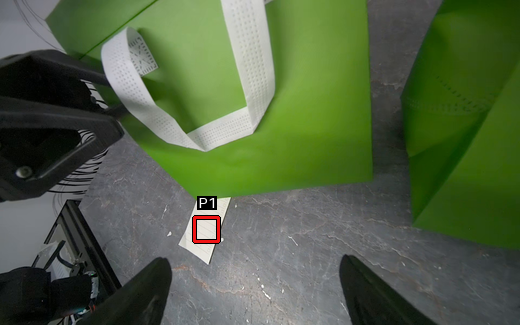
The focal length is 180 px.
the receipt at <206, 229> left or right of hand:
left
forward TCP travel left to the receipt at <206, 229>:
16 cm
